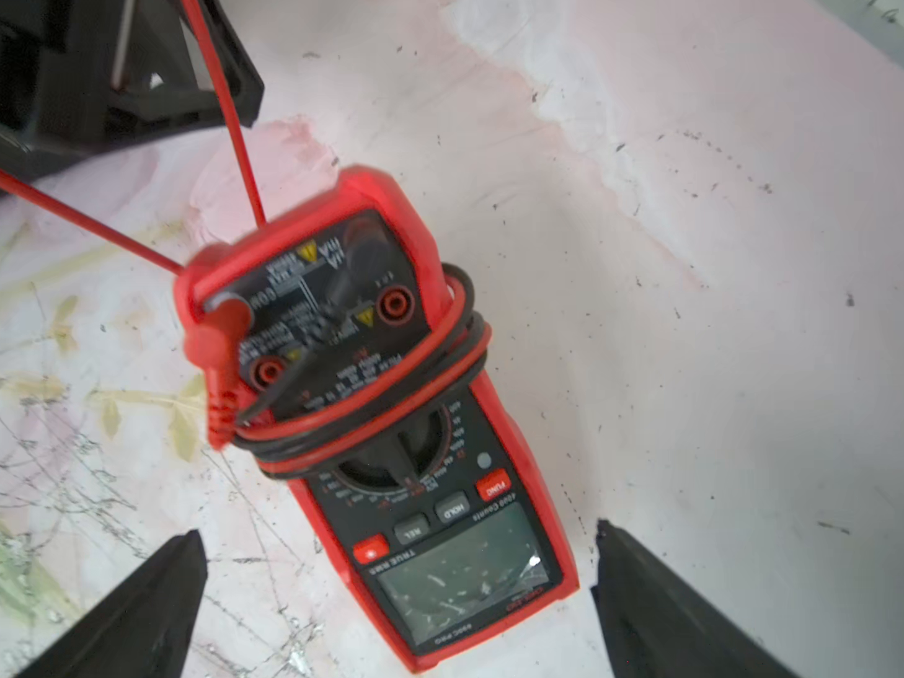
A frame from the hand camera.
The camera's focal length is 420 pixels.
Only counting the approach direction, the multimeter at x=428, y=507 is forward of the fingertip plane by 41 mm.
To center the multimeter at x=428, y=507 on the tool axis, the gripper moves 12 mm right and 32 mm down.
